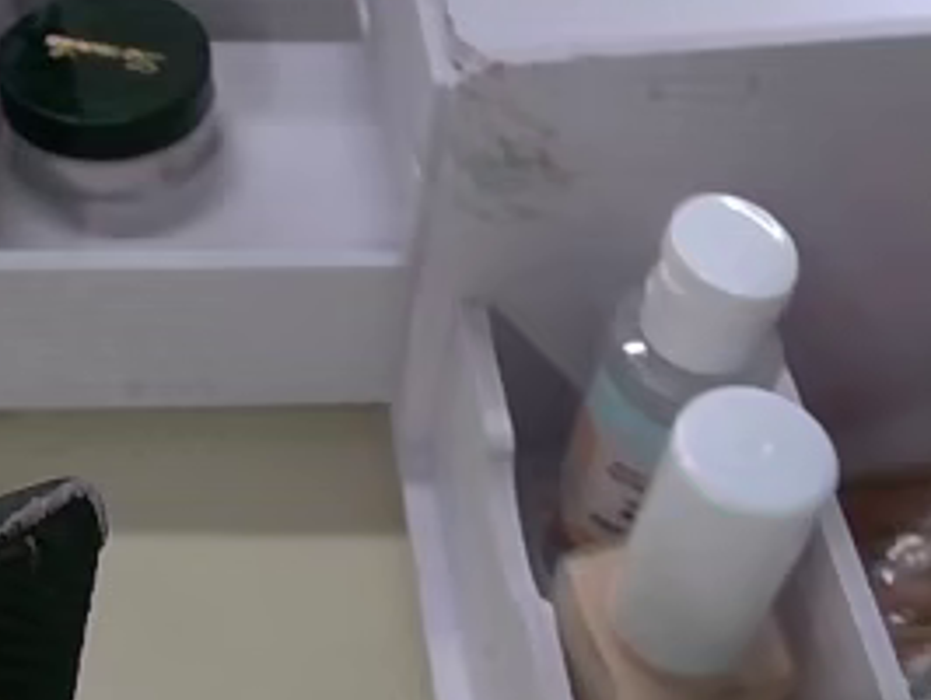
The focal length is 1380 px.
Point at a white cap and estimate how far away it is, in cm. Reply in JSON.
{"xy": [747, 474], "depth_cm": 19.1}
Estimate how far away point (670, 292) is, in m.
0.224
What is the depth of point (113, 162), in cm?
33.6
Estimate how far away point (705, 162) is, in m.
0.258
